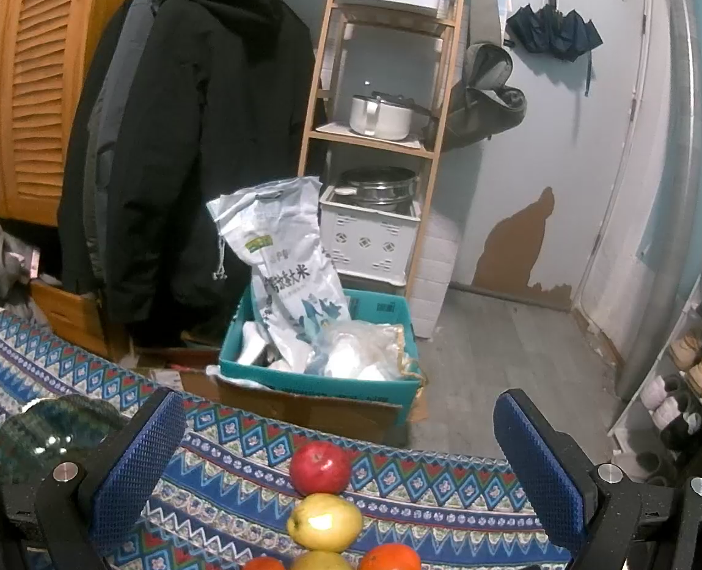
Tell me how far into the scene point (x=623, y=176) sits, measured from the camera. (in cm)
roughly 137 centimeters
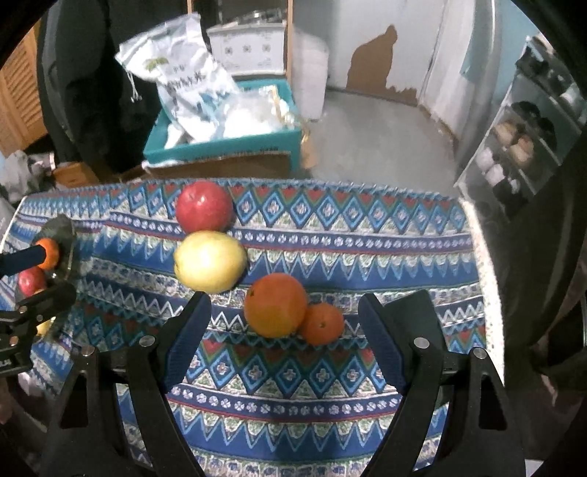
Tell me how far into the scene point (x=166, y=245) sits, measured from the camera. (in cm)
roughly 28 centimeters
